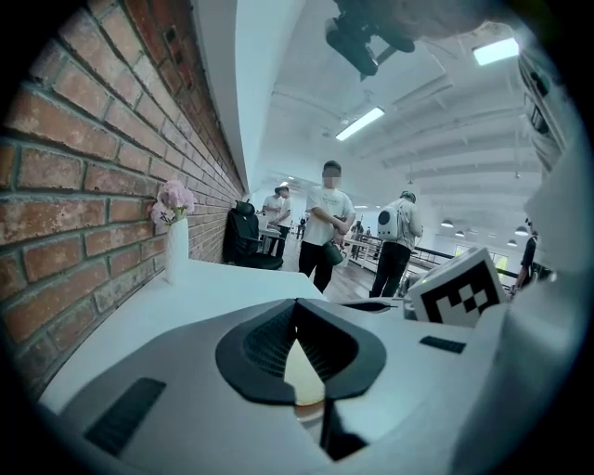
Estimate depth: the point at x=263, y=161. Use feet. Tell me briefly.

Approximately 9.9 ft.

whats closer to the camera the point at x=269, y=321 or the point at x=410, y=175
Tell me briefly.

Going with the point at x=269, y=321.

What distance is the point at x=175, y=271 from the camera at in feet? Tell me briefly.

1.1 ft or so.

